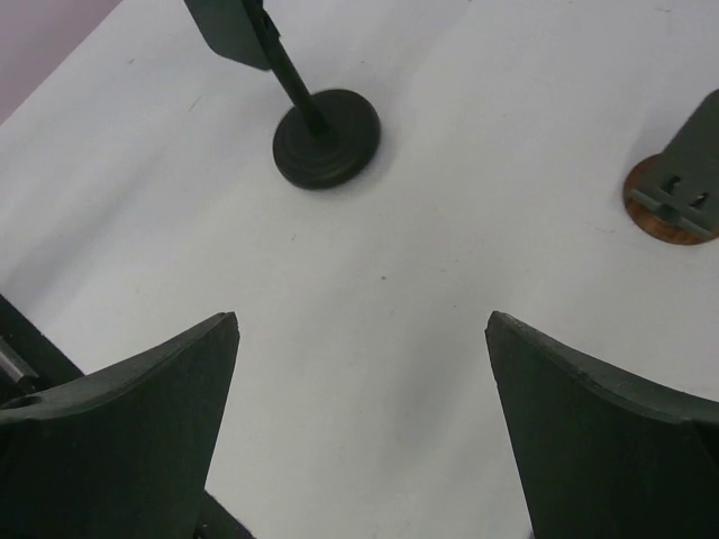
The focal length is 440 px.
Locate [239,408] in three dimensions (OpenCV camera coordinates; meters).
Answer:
(-0.116, 0.126, 0.407)

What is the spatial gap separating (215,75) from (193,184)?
6.31 inches

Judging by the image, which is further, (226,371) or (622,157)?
(622,157)

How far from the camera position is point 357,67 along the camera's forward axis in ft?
1.72

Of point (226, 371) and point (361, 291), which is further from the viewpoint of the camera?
point (361, 291)

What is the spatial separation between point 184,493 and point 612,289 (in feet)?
1.26

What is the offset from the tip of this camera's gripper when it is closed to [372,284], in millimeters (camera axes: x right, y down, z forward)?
(9, -5, 277)

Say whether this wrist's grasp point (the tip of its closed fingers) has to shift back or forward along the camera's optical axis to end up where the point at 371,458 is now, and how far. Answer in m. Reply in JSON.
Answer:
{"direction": "forward", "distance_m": 0.223}

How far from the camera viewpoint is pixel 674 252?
38.5 centimetres

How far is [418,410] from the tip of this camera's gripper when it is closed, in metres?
0.26

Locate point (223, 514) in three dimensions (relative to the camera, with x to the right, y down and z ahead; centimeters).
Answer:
(-12.2, 20.9, 37.6)

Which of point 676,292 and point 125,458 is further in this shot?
point 676,292

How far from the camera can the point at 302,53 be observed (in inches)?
21.53

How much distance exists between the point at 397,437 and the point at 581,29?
1.566 feet

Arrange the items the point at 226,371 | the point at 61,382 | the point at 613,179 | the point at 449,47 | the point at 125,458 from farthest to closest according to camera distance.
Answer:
the point at 449,47 > the point at 61,382 > the point at 613,179 > the point at 226,371 > the point at 125,458

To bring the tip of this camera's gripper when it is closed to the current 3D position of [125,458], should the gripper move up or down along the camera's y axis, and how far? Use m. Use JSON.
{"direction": "down", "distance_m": 0.018}

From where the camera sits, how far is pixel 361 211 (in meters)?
0.46

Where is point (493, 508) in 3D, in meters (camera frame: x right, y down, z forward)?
(0.102, 0.185, 0.343)

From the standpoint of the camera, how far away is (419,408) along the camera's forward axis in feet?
1.25

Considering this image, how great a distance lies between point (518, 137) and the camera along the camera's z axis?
17.84 inches

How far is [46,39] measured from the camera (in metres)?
0.63

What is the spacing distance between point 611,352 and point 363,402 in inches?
8.49

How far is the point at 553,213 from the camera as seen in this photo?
0.42 metres

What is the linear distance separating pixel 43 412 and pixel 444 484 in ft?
1.13

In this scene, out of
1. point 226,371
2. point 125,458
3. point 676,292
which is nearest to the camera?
point 125,458

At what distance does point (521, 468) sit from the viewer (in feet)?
0.39

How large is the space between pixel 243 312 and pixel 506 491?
285 mm
